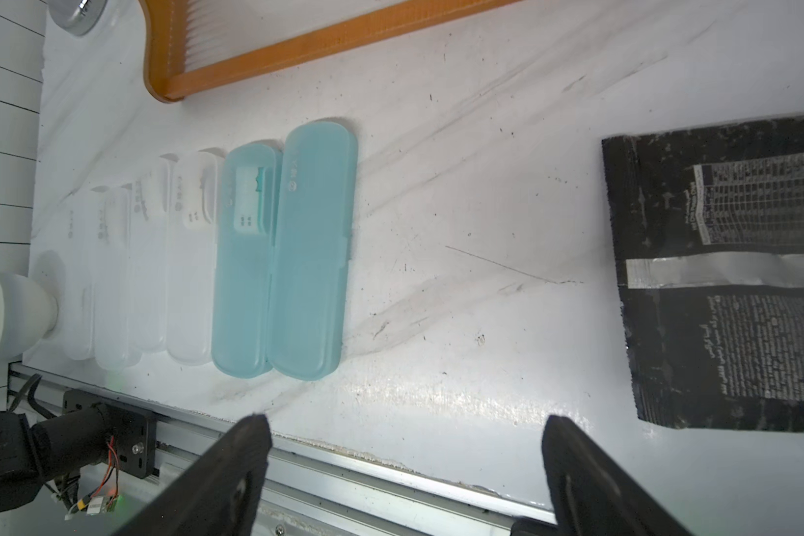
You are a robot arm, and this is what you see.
- Moving the teal cases seen at x=304, y=257 so it sits at the black foil packet seen at x=752, y=279: farther from the camera, or closer to the camera?
= closer
- In the wrist camera image, does the teal cases seen at x=304, y=257 need to be moved right or left to be at the black foil packet seen at x=752, y=279?
= right
